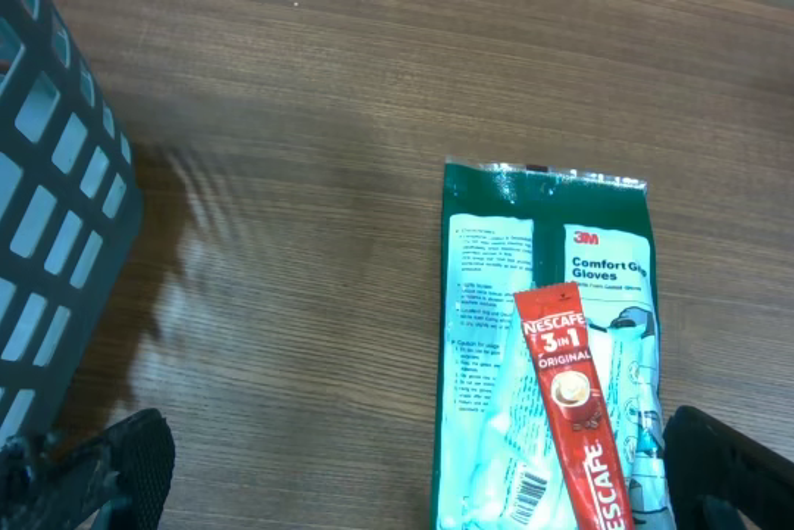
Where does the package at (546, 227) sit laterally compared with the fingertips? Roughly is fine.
0.08 m to the right
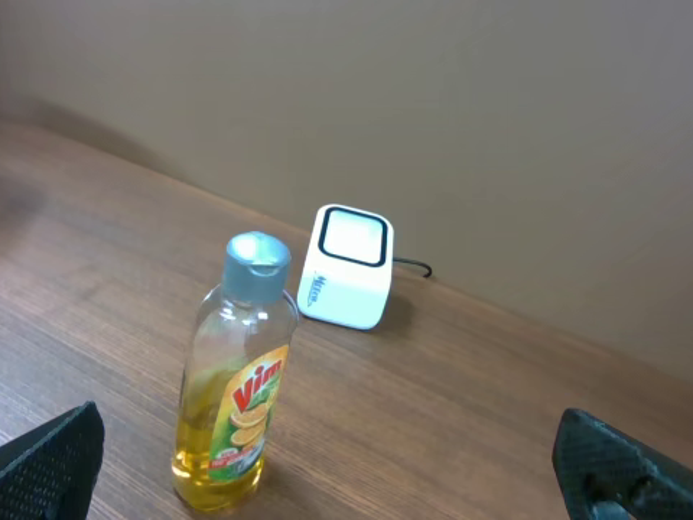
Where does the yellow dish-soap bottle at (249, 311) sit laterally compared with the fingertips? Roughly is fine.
0.04 m to the left
